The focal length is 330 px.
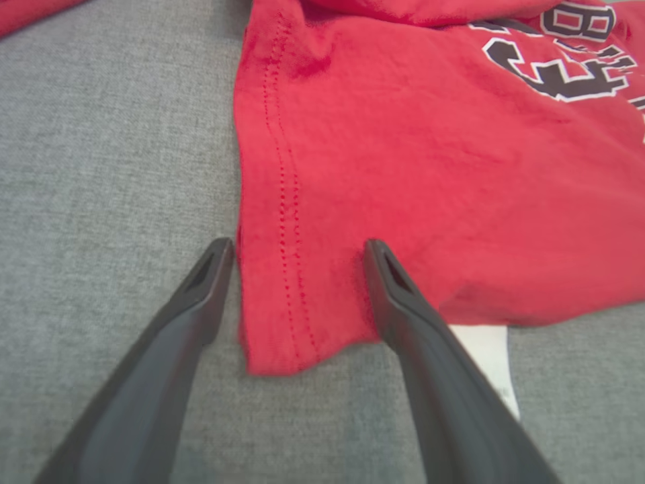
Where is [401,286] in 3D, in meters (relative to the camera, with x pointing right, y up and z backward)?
(0.021, -0.012, -0.090)

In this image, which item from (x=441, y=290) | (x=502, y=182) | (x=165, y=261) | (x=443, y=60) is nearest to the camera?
(x=165, y=261)

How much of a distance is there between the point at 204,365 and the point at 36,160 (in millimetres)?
81

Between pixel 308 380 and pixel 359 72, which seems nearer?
pixel 308 380

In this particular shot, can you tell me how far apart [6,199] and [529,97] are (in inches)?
8.94

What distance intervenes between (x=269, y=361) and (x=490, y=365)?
0.072 m

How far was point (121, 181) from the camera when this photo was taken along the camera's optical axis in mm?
96

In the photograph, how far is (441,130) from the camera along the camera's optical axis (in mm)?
145

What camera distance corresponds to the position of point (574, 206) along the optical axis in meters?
0.145

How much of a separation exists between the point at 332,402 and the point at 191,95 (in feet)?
0.383

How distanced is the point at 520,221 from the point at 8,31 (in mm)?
211

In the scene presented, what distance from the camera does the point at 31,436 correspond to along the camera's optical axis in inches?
2.66

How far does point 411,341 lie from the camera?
77 mm

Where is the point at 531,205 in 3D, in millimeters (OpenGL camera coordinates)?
(84, 15, -139)

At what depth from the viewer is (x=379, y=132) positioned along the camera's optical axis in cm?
13.5

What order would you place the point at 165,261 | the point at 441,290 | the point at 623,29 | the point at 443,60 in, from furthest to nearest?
the point at 623,29 → the point at 443,60 → the point at 441,290 → the point at 165,261

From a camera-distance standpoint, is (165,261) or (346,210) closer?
(165,261)

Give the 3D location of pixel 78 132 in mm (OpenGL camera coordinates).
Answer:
(-80, 36, -97)

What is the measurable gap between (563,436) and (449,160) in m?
0.104

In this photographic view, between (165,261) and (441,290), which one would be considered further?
(441,290)

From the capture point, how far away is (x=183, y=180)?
0.102 m

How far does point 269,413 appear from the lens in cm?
8.6

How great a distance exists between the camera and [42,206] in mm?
85
